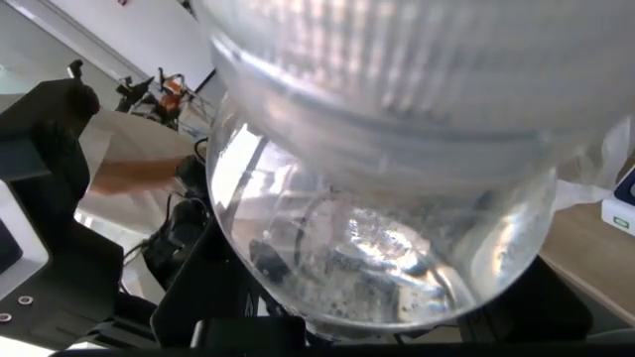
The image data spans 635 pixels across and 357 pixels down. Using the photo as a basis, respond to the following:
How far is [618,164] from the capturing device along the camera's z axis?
431 mm

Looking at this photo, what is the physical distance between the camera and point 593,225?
47.3 centimetres

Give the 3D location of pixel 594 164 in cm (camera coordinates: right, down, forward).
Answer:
(42.9, -2.0, 50.1)

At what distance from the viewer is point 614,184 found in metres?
0.428

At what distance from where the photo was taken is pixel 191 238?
0.575 meters

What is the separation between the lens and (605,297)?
0.425 meters

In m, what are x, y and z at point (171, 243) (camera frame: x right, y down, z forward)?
(-0.267, 0.120, 0.586)

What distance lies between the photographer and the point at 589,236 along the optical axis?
1.536 ft

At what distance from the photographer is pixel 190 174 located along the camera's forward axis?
1.823ft

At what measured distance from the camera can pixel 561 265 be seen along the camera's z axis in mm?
472

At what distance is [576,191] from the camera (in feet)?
1.648
